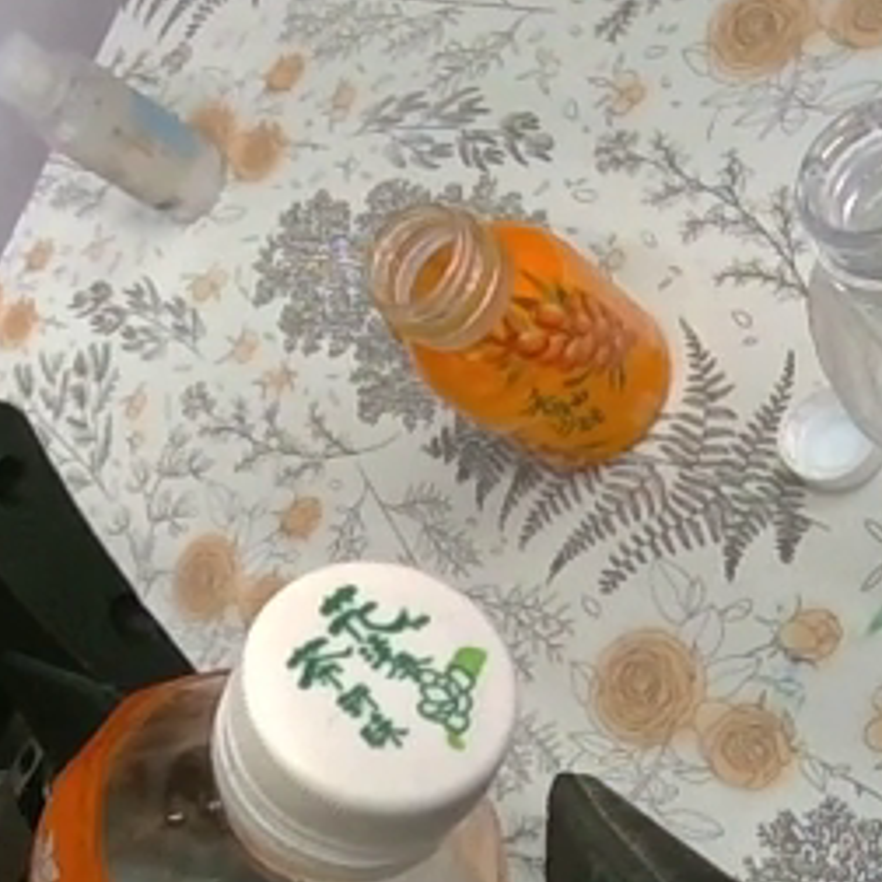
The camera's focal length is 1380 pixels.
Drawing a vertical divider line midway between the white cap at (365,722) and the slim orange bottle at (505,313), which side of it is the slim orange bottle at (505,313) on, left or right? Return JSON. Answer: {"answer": "right"}
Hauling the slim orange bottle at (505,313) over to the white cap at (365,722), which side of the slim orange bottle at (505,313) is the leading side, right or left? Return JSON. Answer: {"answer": "left"}
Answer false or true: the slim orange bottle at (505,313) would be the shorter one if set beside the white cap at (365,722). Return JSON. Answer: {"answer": "false"}
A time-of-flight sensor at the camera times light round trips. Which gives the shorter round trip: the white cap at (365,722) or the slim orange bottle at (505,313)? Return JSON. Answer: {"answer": "the white cap"}
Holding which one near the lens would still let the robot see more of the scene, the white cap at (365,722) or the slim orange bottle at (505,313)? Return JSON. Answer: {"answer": "the white cap"}
